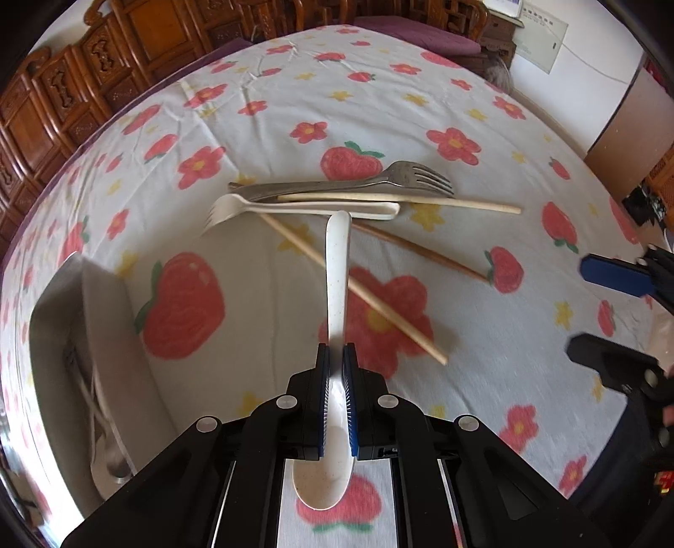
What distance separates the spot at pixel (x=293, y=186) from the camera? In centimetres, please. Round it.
18

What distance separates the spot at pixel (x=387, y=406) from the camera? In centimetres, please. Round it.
8

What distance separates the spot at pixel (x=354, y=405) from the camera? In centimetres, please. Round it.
8

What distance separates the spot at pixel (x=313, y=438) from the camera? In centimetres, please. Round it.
7

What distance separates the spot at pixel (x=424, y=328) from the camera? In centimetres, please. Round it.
15

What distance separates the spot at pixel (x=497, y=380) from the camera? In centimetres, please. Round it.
13

